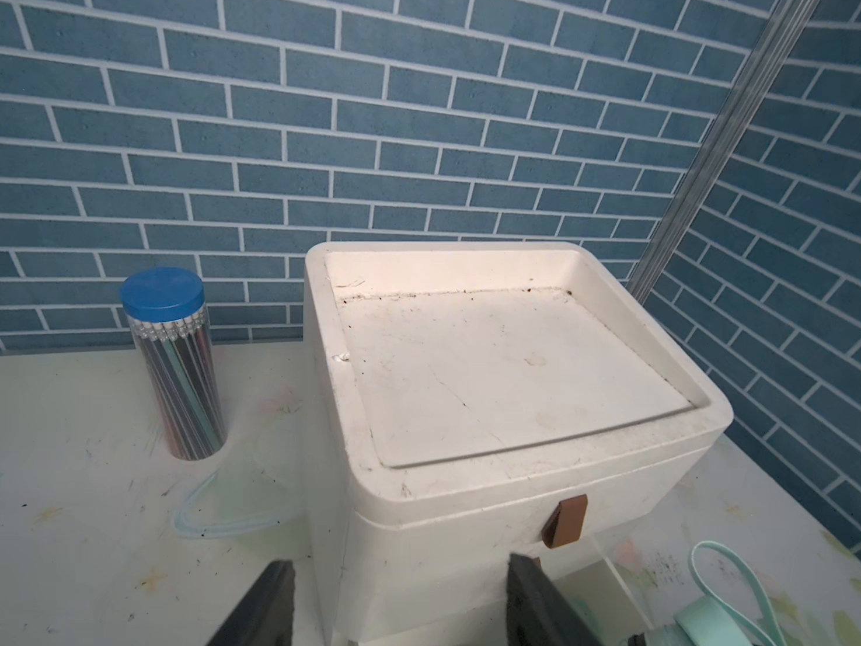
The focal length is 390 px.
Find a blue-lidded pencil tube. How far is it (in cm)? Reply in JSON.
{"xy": [163, 292], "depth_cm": 35.4}
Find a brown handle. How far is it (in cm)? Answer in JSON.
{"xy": [560, 532], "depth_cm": 24.5}
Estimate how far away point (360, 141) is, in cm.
52.2
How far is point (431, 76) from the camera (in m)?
0.500
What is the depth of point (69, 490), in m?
0.413
